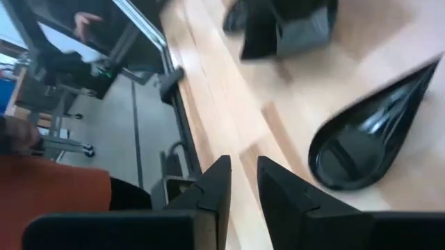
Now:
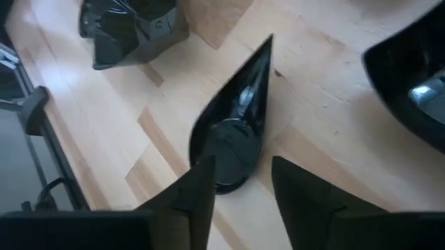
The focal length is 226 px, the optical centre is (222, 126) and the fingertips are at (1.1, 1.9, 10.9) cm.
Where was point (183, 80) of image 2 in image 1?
[315, 84]
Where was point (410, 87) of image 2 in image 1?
out of view
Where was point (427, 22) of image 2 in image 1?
out of view
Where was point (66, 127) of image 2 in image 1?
[194, 103]
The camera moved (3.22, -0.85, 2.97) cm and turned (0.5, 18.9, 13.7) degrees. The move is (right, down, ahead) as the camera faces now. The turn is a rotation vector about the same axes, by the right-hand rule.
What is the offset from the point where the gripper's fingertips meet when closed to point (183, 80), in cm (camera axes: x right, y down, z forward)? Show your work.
Match in image 1: (315, 84)
Lens distortion: small
With the camera's turn undone = (315, 84) rotated by (-0.5, -18.9, -13.7) degrees = (225, 78)
Disparity in x = 225 - 183 = 42 px
Pixels from centre = 225 - 222 = 3 px
Depth = (focal length * move right - pixels from centre * move ahead) / disparity = (226 * 3.22 - 3 * 2.97) / 42 = (727.72 - 8.91) / 42 = 718.81 / 42 = 17.1 cm
Right of the camera = (x - centre x) * depth / focal length = (183 - 222) * 17.1 / 226 = -3.0 cm
Down from the camera = (y - centre y) * depth / focal length = (80 - 126) * 17.1 / 226 = -3.5 cm
Offset = (right, down, depth) - fingertips = (-3.0, -3.5, 17.1) - (1.1, 1.9, 10.9) = (-4.1, -5.4, 6.2) cm
Between the fingers? no
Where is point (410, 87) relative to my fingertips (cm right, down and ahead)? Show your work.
Match in image 1: out of view, so can't triangulate
Depth by eye ~ 9.3 cm
Right of the camera ~ 7.9 cm
Down from the camera ~ -1.7 cm
Offset = (right, down, depth) - fingertips = (7.9, -1.7, 9.3) - (1.1, 1.9, 10.9) = (6.8, -3.6, -1.6) cm
Between the fingers? no
